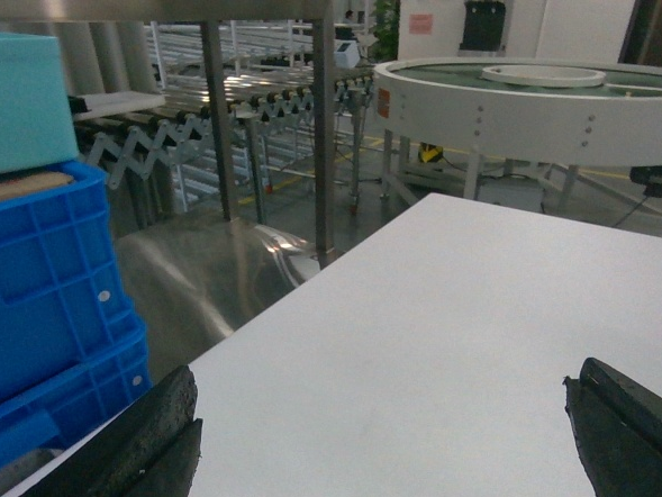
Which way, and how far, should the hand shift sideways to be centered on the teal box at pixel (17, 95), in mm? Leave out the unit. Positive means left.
277

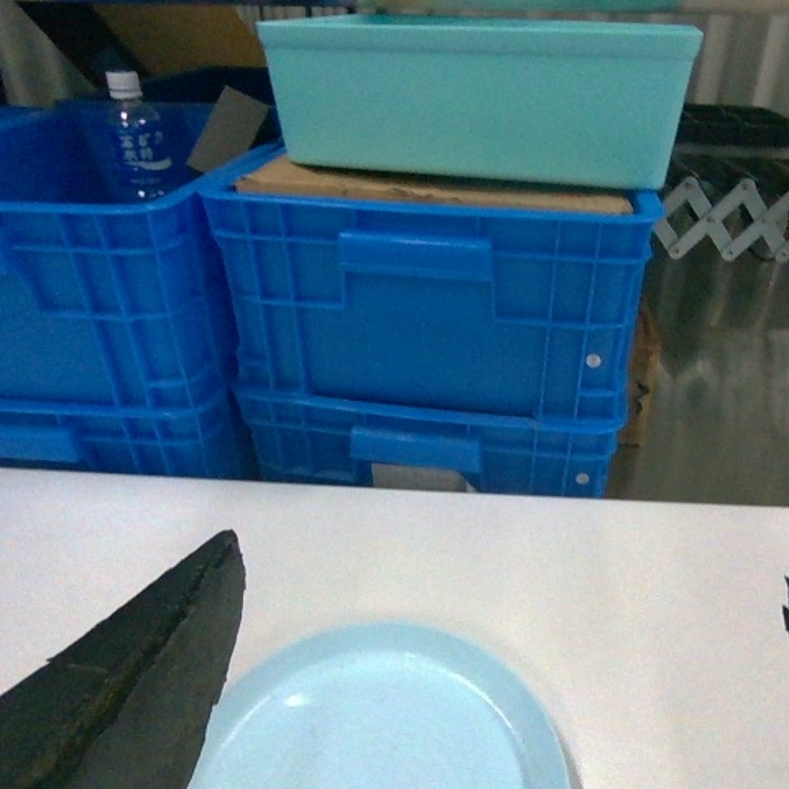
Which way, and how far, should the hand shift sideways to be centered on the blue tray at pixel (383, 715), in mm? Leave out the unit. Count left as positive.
49

